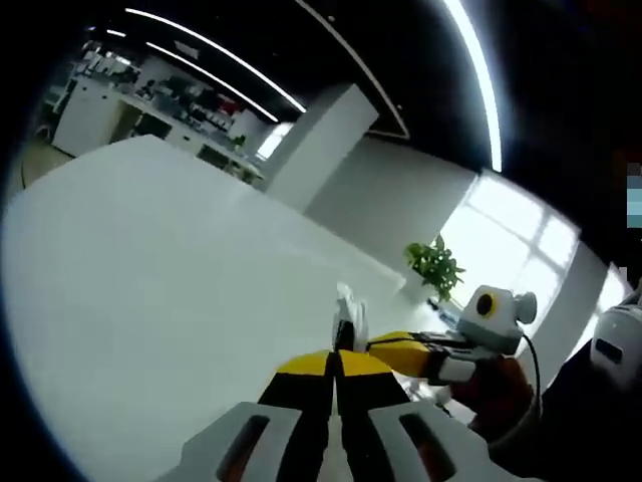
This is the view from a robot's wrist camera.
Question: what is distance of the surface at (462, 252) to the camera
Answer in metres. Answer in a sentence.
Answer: The distance from the camera to the surface at (462, 252) is 2.27 m.

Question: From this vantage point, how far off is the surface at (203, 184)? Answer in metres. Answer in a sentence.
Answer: The depth of the surface at (203, 184) is 0.44 m.

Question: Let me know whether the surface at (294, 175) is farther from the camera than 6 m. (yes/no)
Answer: No.

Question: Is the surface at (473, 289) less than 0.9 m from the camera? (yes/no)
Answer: No.

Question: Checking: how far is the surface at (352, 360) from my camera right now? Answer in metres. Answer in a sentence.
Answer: From where the picture was taken, the surface at (352, 360) is about 0.09 m away.

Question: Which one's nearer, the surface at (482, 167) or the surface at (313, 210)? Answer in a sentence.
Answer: Comparing how far the surface at (482, 167) and the surface at (313, 210) are from the camera, the nearer is the surface at (482, 167).

